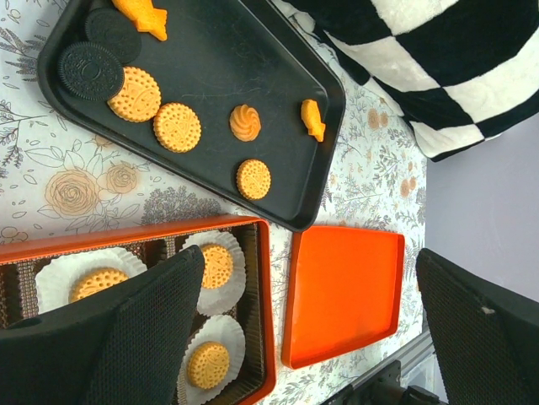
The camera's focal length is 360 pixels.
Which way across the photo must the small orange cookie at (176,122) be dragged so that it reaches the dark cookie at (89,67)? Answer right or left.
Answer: left
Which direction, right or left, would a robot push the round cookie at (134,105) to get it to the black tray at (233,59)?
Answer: right
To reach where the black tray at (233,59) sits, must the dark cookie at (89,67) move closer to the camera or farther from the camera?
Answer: farther
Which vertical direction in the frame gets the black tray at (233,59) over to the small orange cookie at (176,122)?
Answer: down
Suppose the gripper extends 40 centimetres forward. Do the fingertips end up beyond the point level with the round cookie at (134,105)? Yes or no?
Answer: yes
